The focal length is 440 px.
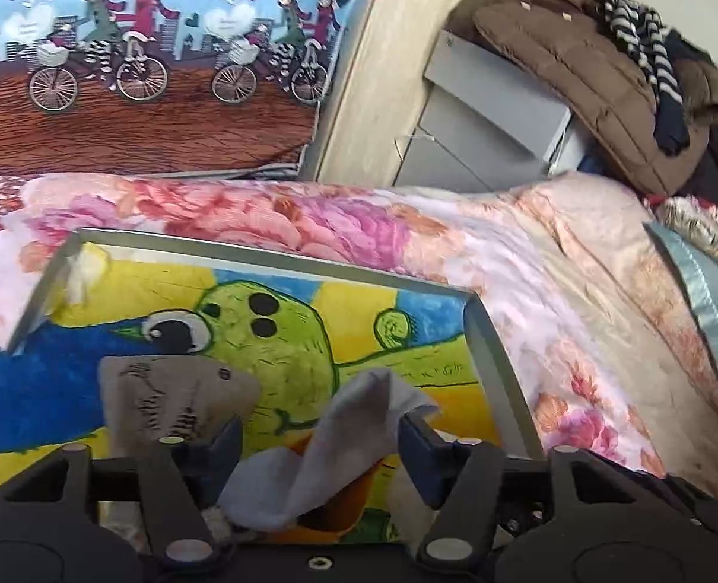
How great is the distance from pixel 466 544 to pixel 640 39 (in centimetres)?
97.2

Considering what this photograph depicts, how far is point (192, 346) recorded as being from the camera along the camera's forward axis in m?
0.28

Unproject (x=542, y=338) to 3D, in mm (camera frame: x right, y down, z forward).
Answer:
(180, 44, 407)

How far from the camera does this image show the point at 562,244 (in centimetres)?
62.3

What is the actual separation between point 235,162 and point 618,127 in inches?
29.66

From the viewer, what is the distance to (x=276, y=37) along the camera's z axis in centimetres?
74.4

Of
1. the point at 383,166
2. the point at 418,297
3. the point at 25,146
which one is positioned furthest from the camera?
the point at 383,166

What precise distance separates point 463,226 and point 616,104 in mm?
390

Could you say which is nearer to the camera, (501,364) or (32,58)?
(501,364)

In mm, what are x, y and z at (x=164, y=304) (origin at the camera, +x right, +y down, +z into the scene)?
(-140, 8, 298)

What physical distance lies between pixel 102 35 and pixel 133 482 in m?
0.78

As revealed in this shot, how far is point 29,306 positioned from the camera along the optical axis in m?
0.22

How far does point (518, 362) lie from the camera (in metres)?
0.38

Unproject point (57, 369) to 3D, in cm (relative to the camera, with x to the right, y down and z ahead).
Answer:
(-18.5, 4.6, 22.4)

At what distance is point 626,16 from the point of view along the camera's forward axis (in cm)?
65.8

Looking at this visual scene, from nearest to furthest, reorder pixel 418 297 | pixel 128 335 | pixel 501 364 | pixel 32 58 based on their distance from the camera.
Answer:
pixel 128 335 → pixel 501 364 → pixel 418 297 → pixel 32 58

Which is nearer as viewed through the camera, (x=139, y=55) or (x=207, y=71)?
(x=139, y=55)

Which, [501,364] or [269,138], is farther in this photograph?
[269,138]

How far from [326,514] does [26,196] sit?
1.243 feet

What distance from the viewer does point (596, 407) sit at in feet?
1.17

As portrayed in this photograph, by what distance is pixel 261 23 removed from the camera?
70.6cm

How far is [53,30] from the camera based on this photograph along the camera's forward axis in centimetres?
50.5

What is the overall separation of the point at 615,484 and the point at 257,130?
92.8 centimetres
